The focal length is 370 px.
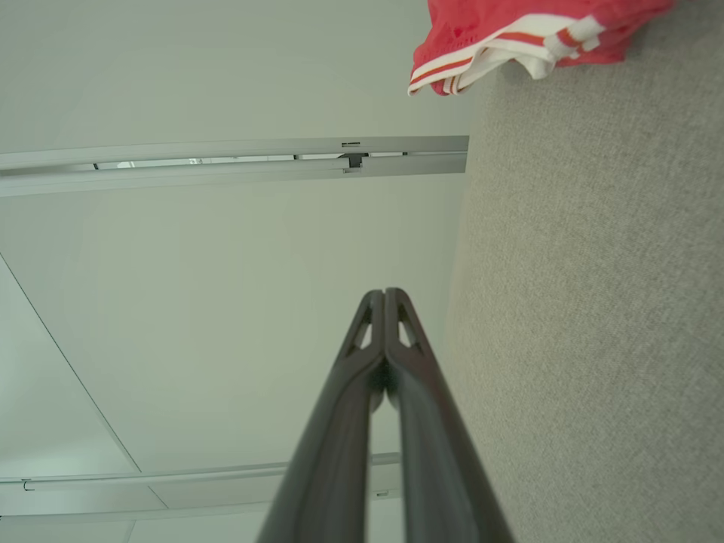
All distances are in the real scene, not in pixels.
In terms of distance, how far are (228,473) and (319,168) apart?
959 millimetres

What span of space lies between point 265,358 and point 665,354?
0.817m

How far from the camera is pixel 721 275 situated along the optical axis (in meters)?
0.119

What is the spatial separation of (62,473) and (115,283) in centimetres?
76.7

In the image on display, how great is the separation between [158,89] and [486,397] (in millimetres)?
623

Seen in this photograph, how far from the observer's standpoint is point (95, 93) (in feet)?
1.848

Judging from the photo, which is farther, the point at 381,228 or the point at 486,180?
the point at 381,228

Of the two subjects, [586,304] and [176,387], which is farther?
[176,387]

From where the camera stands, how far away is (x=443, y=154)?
2.079 feet

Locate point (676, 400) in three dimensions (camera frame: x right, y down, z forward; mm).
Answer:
(125, 52, 141)

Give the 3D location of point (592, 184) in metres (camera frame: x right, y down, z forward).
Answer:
(0.112, -0.042, 0.177)

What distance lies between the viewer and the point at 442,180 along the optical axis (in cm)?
65.7

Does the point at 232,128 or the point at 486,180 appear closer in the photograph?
the point at 486,180

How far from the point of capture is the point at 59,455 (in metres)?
1.028

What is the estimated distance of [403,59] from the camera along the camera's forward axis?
21.73 inches

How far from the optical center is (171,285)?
0.751 meters

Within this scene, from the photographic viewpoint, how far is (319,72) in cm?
55.7

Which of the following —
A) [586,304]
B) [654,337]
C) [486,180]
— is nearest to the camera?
[654,337]

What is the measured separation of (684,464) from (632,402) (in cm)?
3.0

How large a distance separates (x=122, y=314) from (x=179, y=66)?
51.7cm

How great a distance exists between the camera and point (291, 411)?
97.0 centimetres

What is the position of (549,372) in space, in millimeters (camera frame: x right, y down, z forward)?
(117, 63, 228)

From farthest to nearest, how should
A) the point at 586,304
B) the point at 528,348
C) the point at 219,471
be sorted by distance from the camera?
the point at 219,471 > the point at 528,348 > the point at 586,304
